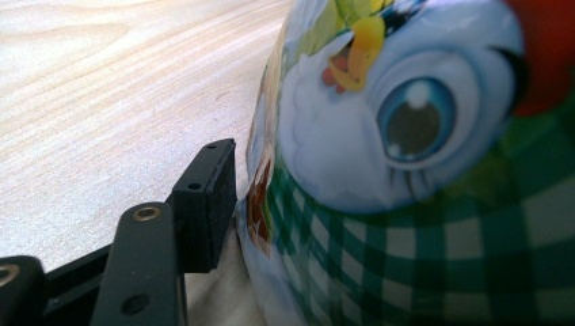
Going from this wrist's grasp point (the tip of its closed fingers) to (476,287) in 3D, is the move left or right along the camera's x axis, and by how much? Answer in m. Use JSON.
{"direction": "right", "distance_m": 0.017}

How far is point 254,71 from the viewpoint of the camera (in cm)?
15.3

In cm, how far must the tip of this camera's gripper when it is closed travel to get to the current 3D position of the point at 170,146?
5.7

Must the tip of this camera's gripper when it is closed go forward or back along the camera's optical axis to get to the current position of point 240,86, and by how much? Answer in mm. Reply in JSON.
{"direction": "forward", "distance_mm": 33}

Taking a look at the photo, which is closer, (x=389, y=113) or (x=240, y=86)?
(x=389, y=113)

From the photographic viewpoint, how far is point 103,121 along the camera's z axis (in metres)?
0.112

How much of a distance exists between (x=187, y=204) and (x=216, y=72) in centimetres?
9.2

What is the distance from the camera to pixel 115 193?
9.9cm

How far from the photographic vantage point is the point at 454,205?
0.042 metres

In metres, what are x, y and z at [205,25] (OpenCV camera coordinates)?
(-0.045, -0.076, 0.161)

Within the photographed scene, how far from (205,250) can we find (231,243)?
23mm

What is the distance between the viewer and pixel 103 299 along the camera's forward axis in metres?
0.047

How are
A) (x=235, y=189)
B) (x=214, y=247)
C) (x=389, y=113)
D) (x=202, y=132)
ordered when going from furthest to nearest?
(x=202, y=132), (x=235, y=189), (x=214, y=247), (x=389, y=113)

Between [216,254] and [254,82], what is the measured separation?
9.7 centimetres

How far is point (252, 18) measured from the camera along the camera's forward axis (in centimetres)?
17.8

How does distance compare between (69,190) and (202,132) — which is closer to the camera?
(69,190)

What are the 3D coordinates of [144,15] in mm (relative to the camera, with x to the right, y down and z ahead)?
(-73, -76, 150)

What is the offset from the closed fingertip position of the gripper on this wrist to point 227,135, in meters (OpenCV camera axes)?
(-0.036, -0.014, 0.015)

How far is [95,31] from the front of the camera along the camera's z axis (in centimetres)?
13.4

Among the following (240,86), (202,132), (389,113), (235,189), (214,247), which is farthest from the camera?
(240,86)

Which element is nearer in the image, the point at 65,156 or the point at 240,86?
the point at 65,156

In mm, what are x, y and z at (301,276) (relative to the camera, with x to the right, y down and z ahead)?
(3, 26, 68)

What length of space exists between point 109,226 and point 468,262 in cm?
9.8

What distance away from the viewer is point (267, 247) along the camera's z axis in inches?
3.10

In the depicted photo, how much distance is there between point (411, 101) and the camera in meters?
0.044

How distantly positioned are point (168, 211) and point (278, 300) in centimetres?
3.7
